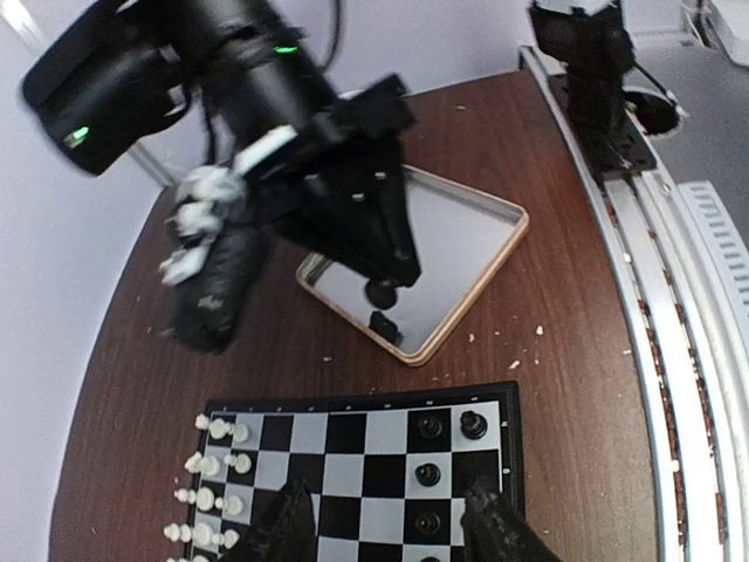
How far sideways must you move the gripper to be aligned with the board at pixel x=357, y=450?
2 centimetres to the left
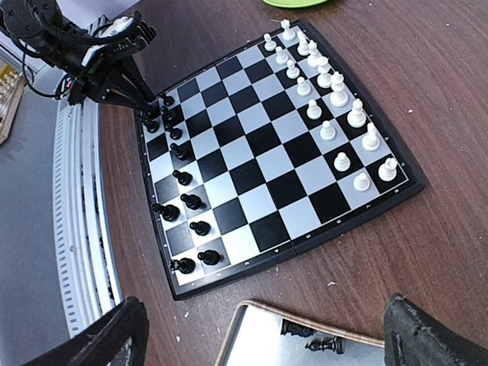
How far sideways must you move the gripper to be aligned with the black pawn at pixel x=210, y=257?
5 centimetres to the left
